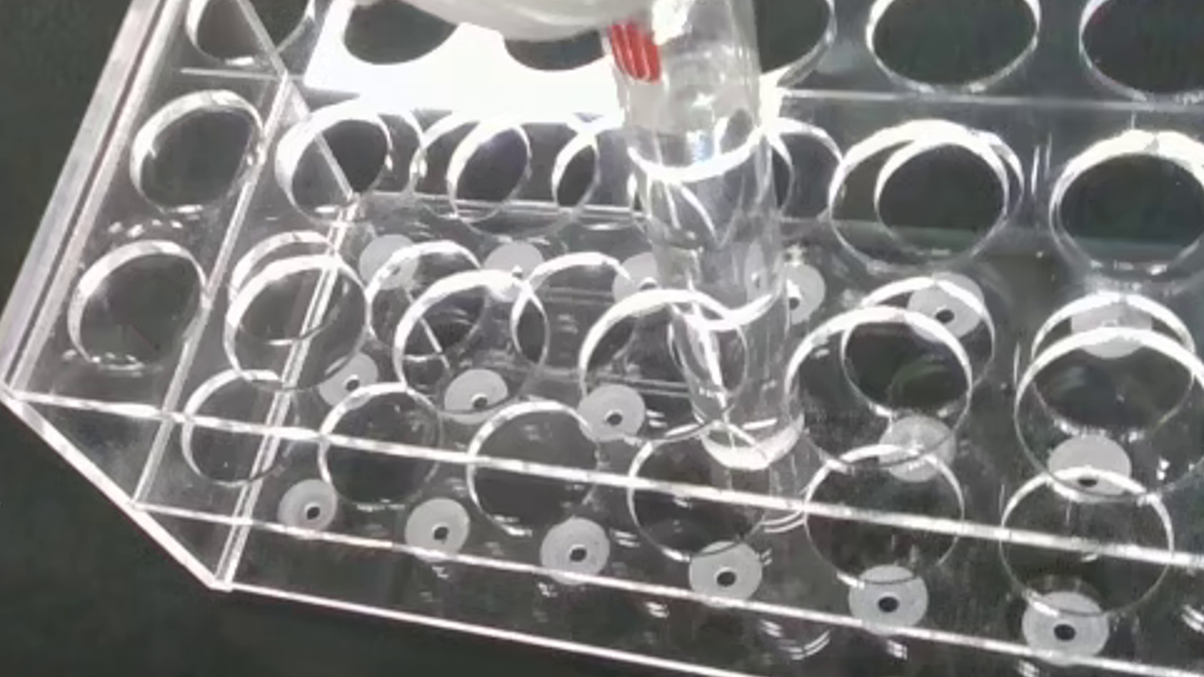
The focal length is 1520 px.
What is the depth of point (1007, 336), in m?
0.238
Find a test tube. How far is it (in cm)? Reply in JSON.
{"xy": [680, 56], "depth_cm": 15.3}
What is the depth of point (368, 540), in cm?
25.3
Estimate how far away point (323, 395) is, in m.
0.269
